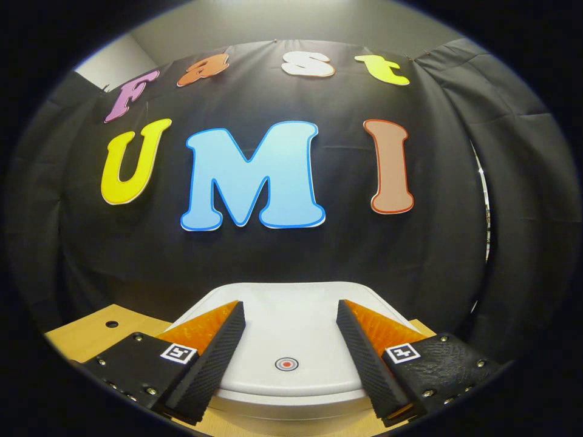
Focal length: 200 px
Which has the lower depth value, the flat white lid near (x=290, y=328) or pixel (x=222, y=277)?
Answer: The flat white lid near (x=290, y=328).
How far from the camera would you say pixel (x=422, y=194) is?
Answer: Roughly 17.7 inches.
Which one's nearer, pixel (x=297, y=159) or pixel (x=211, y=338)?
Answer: Pixel (x=211, y=338).
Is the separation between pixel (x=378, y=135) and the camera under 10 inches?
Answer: No.
